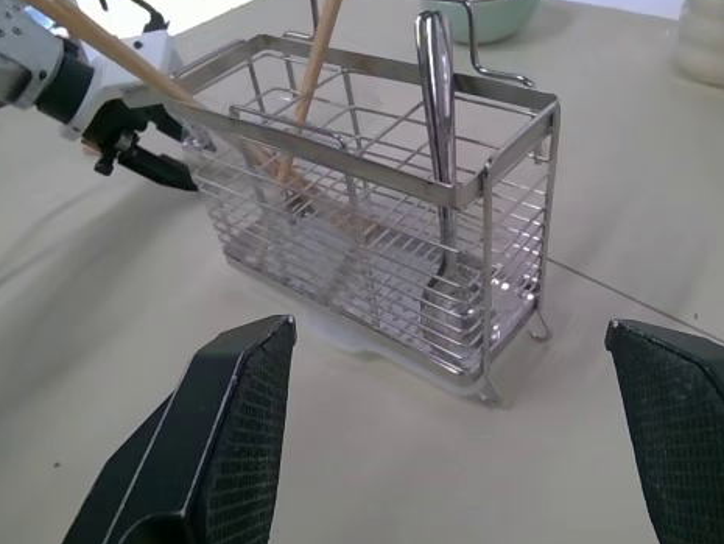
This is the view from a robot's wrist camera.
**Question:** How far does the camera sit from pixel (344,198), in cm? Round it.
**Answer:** 31

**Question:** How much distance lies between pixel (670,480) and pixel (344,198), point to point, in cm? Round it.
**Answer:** 25

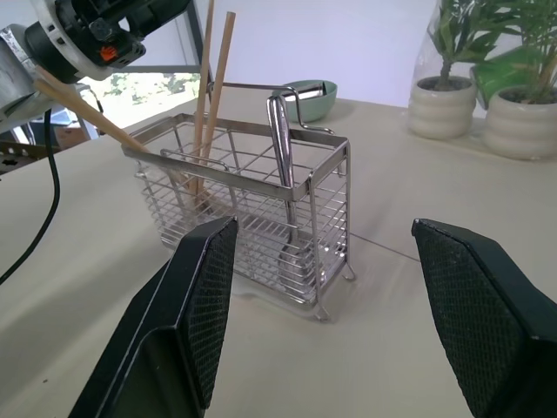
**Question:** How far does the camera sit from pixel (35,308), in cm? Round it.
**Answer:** 36

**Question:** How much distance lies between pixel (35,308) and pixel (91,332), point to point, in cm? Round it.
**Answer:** 9

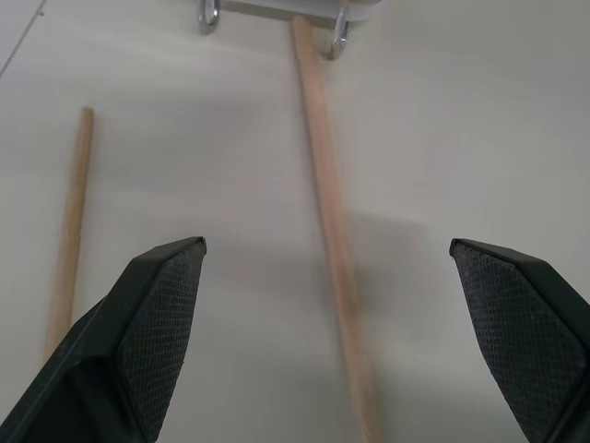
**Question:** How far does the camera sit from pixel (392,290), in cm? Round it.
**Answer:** 11

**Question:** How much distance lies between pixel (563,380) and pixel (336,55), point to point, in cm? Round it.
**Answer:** 12

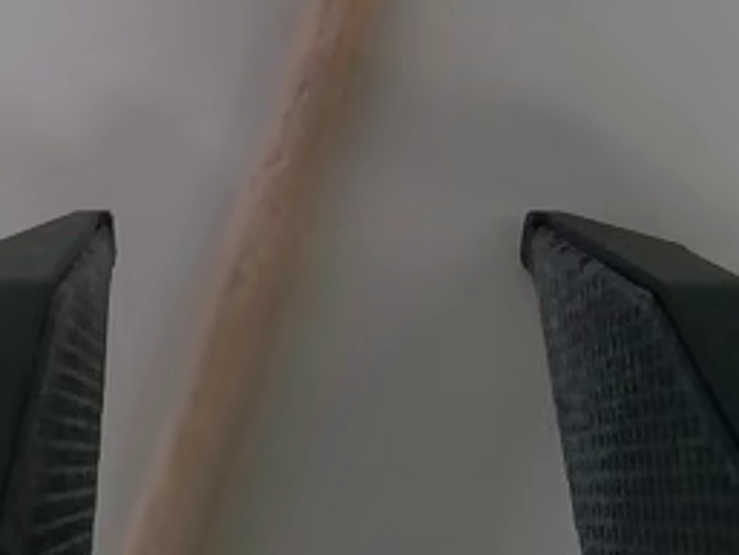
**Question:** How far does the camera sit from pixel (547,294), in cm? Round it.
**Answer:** 10

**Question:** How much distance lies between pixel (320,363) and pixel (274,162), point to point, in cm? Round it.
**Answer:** 2

